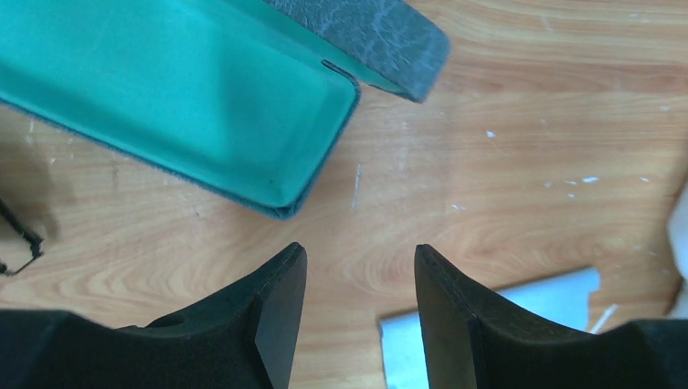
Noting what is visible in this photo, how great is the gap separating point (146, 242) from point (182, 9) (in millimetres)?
99

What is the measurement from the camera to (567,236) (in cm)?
22.1

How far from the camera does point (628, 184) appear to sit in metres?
0.217

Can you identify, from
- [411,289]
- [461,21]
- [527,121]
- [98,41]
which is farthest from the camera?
[411,289]

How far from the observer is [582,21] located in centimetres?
18.1

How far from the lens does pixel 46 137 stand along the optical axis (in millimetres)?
158

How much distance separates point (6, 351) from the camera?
33 millimetres

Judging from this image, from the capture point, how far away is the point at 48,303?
18.0 cm

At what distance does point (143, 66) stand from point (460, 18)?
131mm

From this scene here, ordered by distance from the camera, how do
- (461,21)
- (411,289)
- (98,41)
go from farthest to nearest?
(411,289)
(461,21)
(98,41)

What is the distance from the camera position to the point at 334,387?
0.743 feet

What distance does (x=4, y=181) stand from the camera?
0.525ft

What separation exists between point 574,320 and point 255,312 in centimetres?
23.7

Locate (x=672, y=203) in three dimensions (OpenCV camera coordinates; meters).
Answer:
(0.198, 0.005, 0.227)

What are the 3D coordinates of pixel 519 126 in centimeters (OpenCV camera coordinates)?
(8.7, -3.4, 19.3)

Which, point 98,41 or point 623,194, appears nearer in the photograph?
point 98,41

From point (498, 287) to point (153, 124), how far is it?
19.6 cm

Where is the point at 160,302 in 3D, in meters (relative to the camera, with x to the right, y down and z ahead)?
(-0.087, 0.051, 0.189)

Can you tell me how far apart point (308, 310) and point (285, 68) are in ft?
0.392

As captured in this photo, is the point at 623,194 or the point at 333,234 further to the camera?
the point at 623,194

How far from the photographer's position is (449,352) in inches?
3.50

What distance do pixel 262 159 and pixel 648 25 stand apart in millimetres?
198

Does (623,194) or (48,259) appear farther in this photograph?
(623,194)
